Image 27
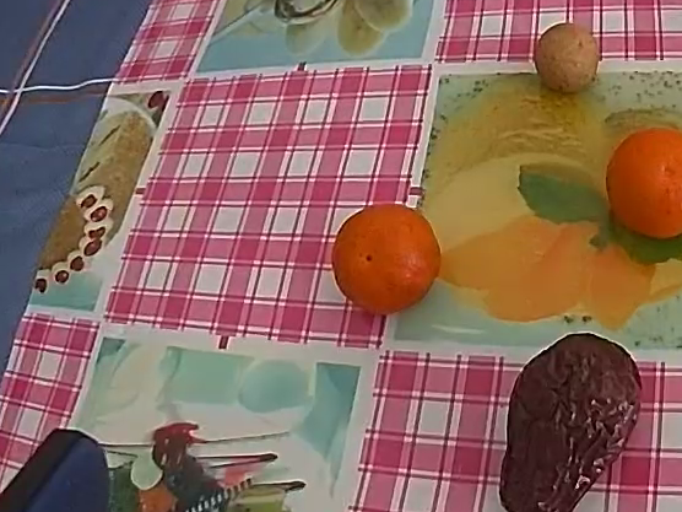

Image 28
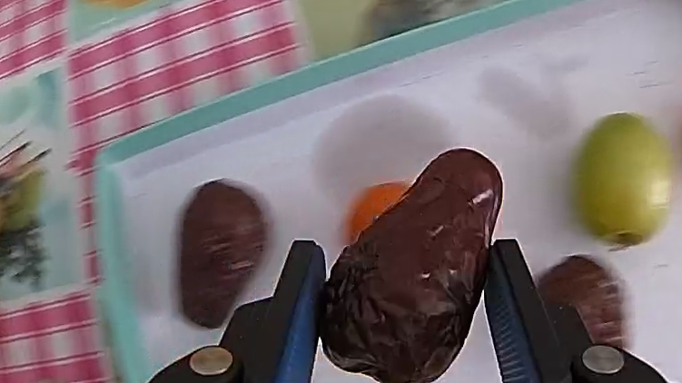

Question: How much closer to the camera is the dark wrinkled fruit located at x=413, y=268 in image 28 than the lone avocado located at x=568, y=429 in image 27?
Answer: 3.7 inches

